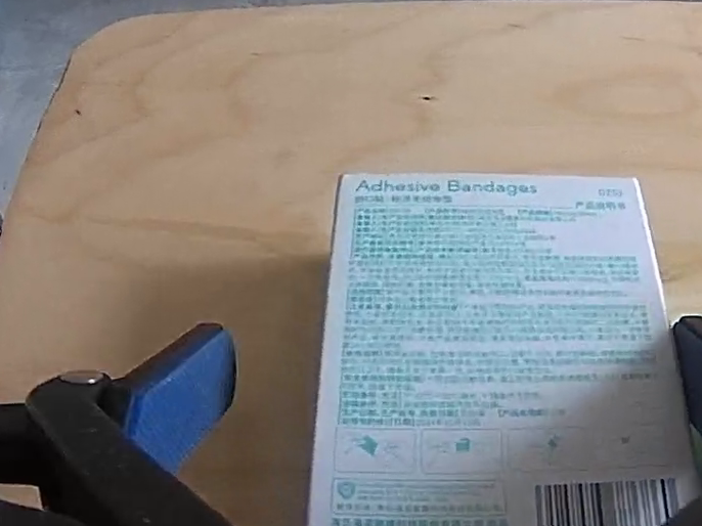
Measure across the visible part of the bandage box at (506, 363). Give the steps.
Real size: about 6.8 cm
Opposite edges: (321, 352), (679, 374)
Size in the image = sqrt((679 - 321)^2 + (374 - 352)^2) = 359 px
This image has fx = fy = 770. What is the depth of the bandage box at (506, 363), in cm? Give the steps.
Depth = focal length * real size / size in the image = 770 * 6.8 / 359 = 14.6 cm
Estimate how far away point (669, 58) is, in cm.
25.9
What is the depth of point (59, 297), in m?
0.178
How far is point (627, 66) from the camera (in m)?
0.254
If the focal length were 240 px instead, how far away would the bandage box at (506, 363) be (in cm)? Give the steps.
Depth = focal length * real size / size in the image = 240 * 6.8 / 359 = 4.5 cm
